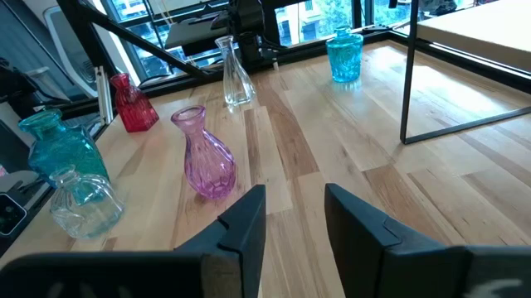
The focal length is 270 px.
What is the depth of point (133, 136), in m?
0.539
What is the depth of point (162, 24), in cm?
313.2
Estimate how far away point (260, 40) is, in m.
0.708
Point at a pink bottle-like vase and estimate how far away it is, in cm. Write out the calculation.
Pixel: (209, 160)
Endpoints: (189, 107), (220, 197)
Size in pixels = √((220 - 189)² + (197 - 107)²) = 95 px
Actual size ≈ 11.1 cm
Depth = focal length × actual size / size in pixels = 270 × 11.1 / 95 = 31.5 cm
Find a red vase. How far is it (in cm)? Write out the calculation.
Pixel: (135, 108)
Endpoints: (120, 73), (145, 130)
Size in pixels = √((145 - 120)² + (130 - 73)²) = 62 px
Actual size ≈ 11.8 cm
Depth = focal length × actual size / size in pixels = 270 × 11.8 / 62 = 51.4 cm
